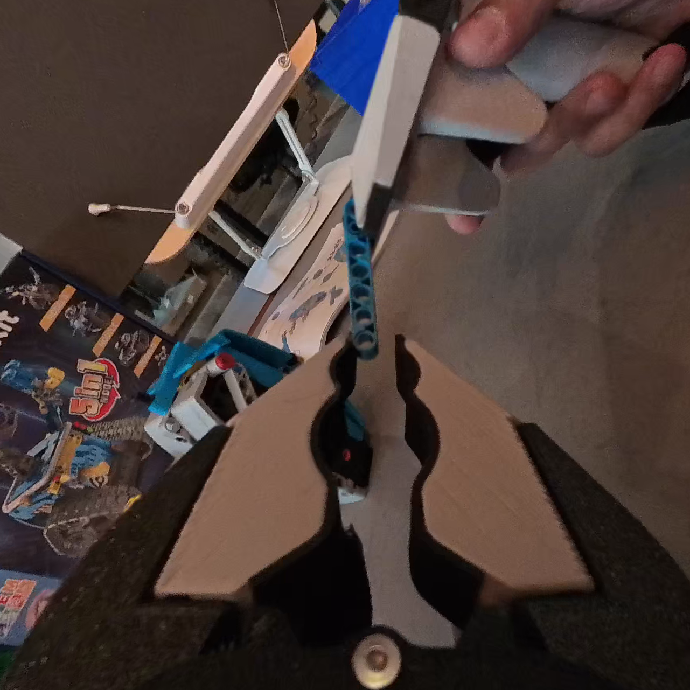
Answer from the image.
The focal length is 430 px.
From the lens, pixel (200, 20) is about 49.9 centimetres away.
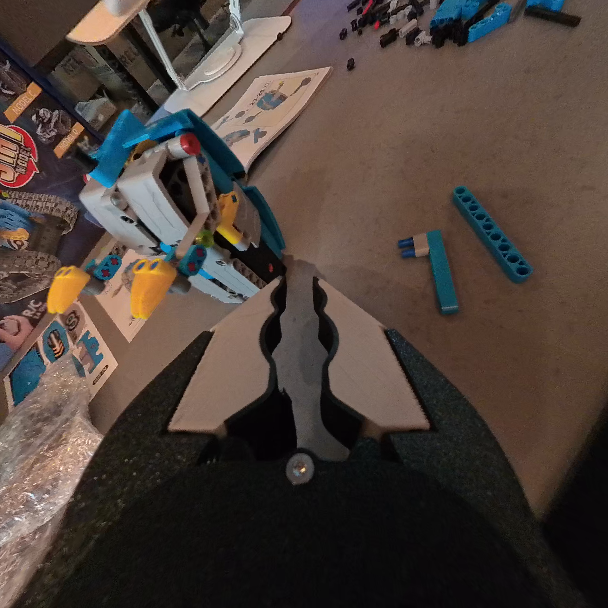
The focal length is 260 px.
From the lens, pixel (331, 559) is about 4.1 centimetres away.
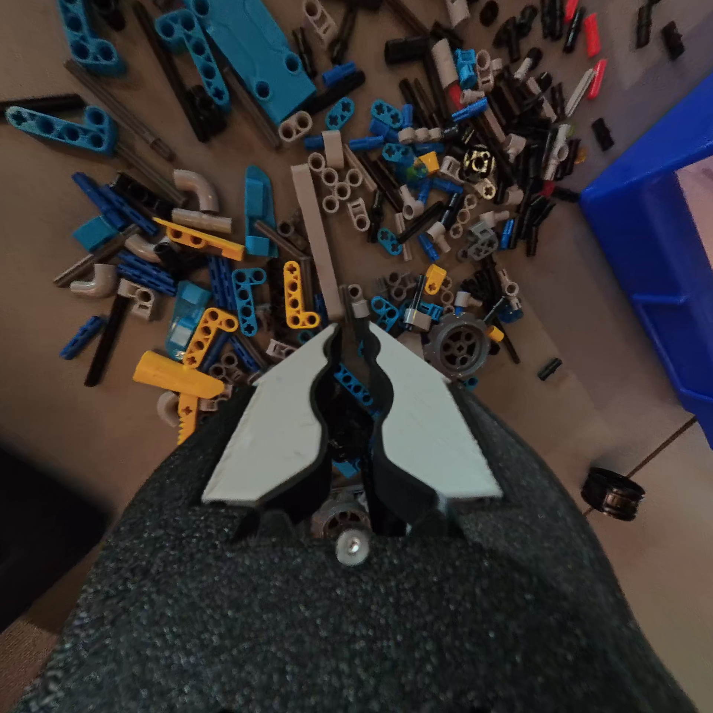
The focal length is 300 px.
From the lens, the grey connector at pixel (357, 308) is about 14.8 centimetres away.
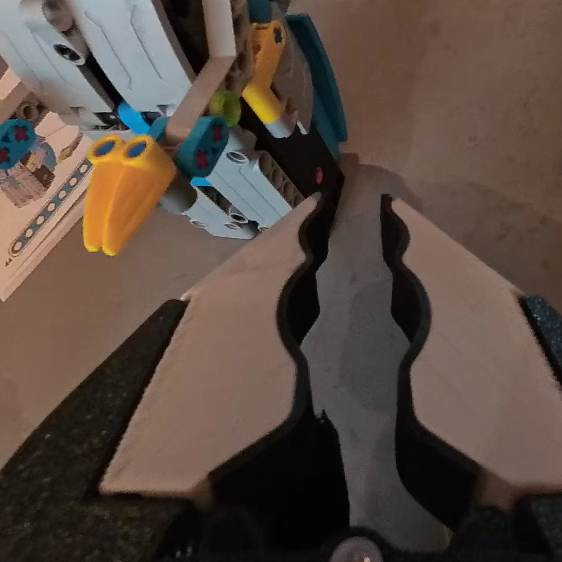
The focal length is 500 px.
From the lens, the partly built brick model at pixel (156, 40) is about 11.3 centimetres away.
